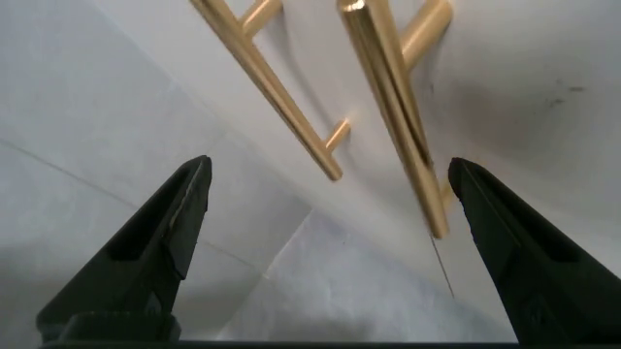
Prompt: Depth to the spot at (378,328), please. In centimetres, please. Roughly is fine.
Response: 68

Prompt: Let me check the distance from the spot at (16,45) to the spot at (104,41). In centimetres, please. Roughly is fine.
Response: 9

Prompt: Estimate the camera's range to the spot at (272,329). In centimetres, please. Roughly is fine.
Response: 81

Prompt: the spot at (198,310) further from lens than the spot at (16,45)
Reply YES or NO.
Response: YES

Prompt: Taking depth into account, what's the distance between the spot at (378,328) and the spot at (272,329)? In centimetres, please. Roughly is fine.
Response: 28

